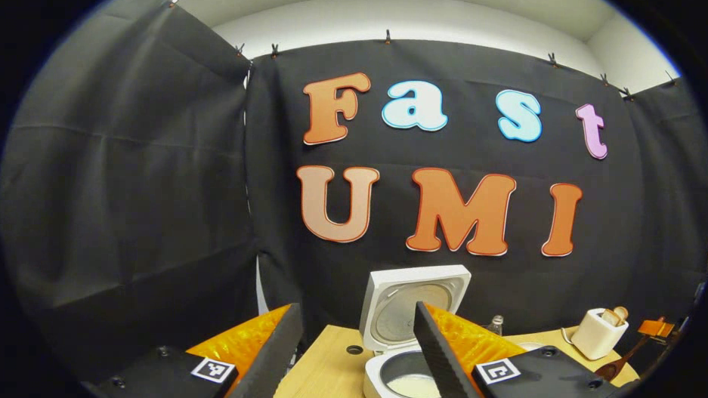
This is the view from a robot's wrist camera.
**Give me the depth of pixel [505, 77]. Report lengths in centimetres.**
71.0 cm

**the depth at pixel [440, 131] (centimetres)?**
78.2 cm

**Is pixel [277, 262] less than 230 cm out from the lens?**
yes

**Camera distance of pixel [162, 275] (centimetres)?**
48.0 cm

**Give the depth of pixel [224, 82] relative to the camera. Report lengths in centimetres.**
81.8 cm

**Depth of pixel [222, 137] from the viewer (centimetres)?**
82.5 cm

